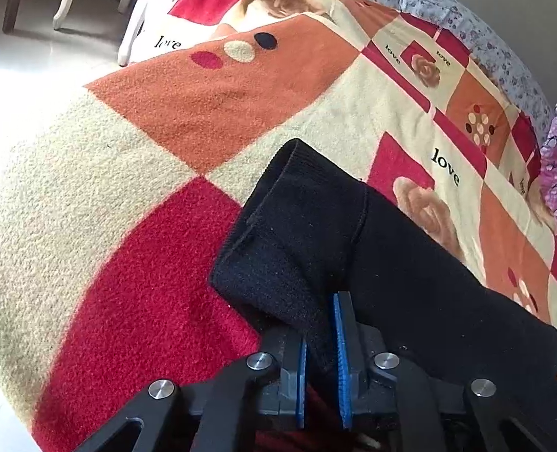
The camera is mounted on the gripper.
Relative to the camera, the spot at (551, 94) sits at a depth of 38.9 in.
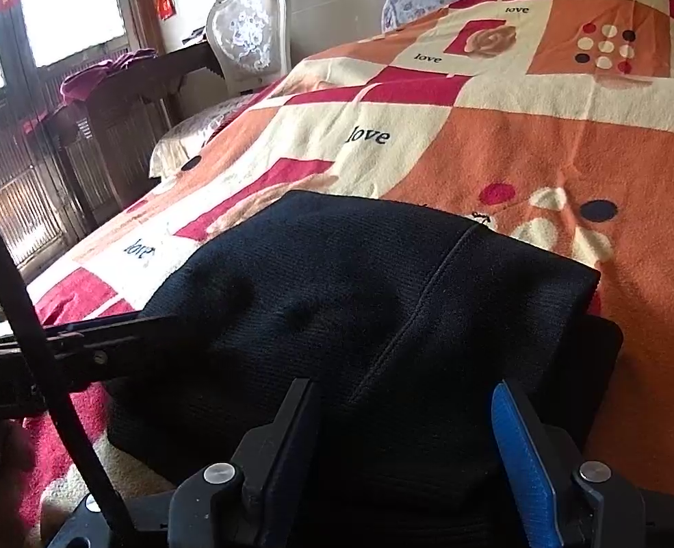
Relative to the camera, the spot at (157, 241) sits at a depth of 14.9 in.
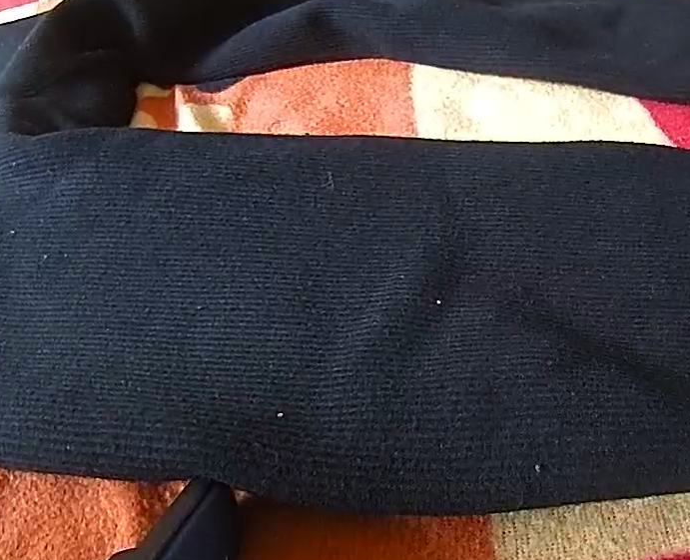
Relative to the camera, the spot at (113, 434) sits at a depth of 4.3 in.
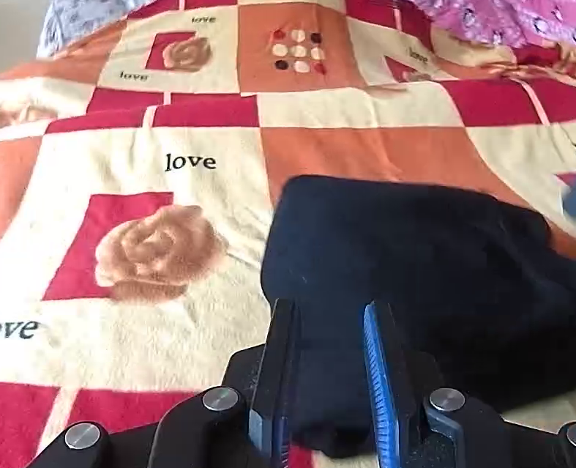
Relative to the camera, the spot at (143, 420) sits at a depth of 8.0 in.
